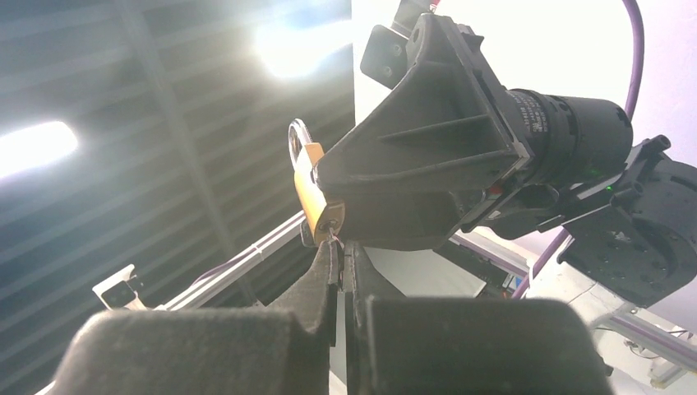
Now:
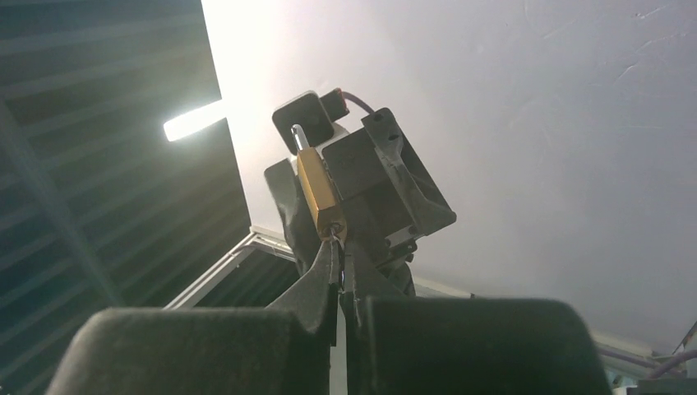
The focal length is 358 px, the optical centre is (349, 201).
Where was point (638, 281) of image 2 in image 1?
out of view
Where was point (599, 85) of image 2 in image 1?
out of view
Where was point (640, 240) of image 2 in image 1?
out of view
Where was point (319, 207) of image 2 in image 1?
moved
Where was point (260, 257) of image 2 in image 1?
hidden
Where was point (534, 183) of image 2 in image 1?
out of view
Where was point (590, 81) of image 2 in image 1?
out of view
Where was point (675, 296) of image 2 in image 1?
out of view
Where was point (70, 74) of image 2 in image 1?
out of view
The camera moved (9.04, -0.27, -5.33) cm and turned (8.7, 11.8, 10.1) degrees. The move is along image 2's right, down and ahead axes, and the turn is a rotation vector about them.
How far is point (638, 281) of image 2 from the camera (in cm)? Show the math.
Same point in image 1: out of view, so can't triangulate
Estimated depth ≈ 57.2 cm
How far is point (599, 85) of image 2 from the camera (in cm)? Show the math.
Same point in image 1: out of view, so can't triangulate
Estimated depth ≈ 46.1 cm
